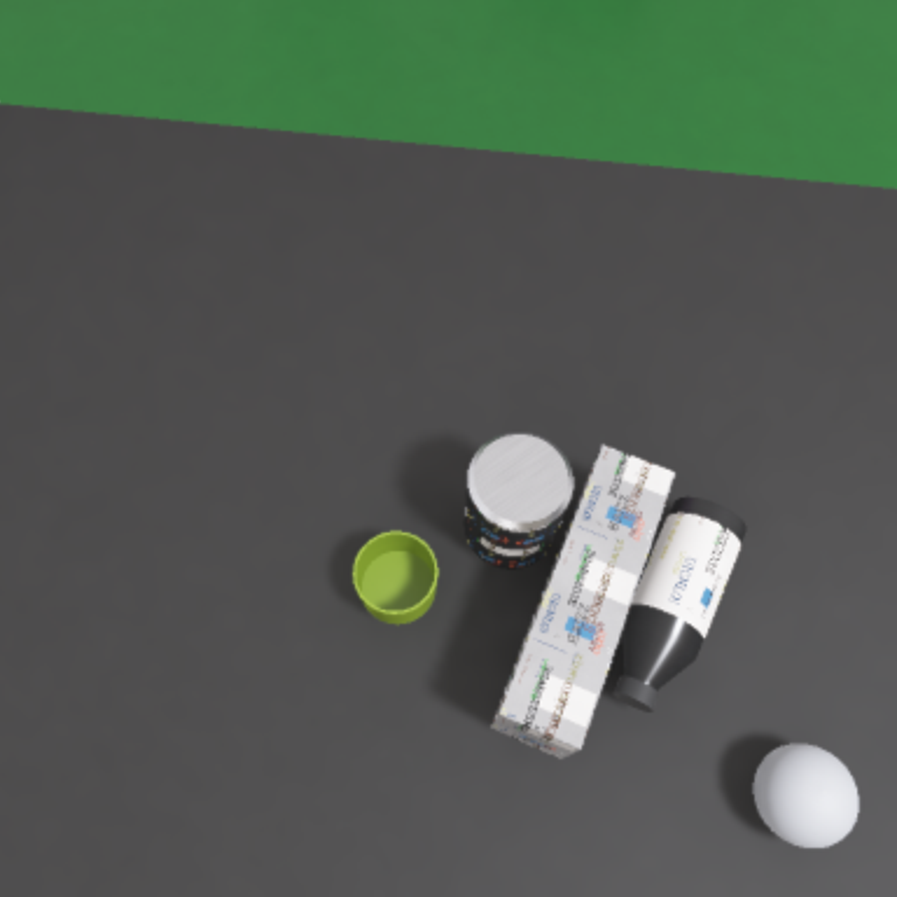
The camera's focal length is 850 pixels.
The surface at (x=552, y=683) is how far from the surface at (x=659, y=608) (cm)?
10.9

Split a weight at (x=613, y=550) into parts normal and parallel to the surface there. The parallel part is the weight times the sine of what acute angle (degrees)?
0

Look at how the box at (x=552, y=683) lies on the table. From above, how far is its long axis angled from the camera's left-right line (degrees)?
67

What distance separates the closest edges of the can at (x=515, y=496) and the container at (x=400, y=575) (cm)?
3.4

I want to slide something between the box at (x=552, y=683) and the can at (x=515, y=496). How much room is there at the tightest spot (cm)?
0.7

